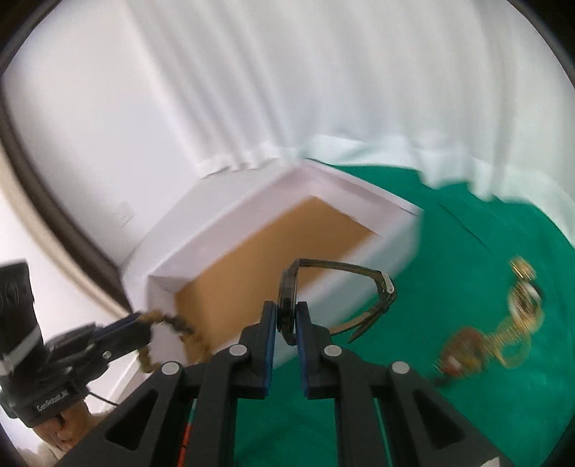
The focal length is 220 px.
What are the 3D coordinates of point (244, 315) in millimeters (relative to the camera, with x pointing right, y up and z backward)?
(-75, -125, -390)

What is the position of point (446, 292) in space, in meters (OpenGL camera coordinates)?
(0.253, -0.071, -0.274)

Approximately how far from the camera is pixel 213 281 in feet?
1.587

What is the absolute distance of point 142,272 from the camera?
679 mm

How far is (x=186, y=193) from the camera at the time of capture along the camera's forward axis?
1.013 metres

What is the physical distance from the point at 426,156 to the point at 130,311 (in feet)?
3.636

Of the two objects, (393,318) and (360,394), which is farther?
(393,318)

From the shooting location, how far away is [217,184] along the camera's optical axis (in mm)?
928

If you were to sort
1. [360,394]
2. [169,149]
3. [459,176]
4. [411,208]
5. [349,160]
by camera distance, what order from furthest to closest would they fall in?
1. [169,149]
2. [349,160]
3. [459,176]
4. [411,208]
5. [360,394]

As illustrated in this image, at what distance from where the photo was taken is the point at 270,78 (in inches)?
18.52

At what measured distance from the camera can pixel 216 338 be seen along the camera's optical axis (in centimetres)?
37.6

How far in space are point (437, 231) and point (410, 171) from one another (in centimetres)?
21.6

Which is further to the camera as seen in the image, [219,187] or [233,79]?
[219,187]

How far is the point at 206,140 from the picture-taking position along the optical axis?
2.912ft

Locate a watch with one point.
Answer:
(289, 287)

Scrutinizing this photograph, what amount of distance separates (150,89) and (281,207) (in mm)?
915

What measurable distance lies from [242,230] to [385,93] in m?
0.484

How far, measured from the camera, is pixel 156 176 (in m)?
0.871
